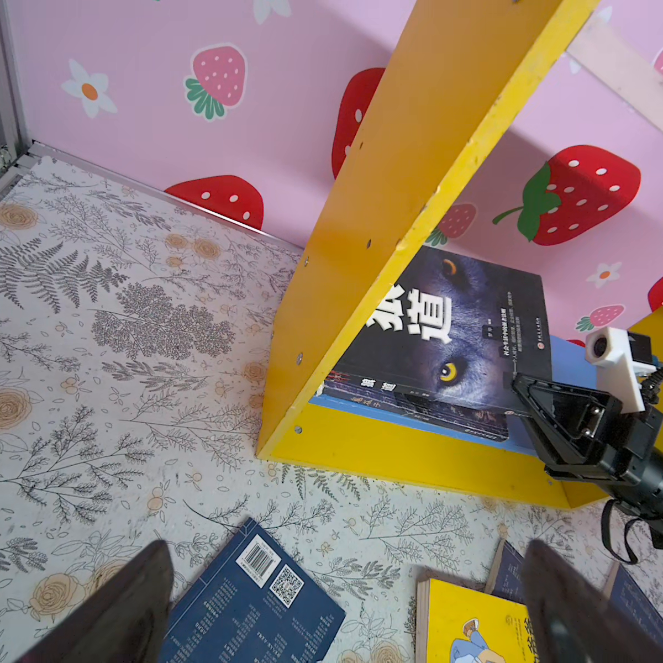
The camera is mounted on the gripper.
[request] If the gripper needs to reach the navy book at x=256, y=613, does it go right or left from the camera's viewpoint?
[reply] left
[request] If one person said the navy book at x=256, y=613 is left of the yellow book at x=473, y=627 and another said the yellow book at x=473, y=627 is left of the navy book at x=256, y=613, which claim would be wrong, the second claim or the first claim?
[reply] the second claim
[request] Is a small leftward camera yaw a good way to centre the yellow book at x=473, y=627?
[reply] no
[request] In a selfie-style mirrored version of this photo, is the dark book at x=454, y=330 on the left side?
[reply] yes
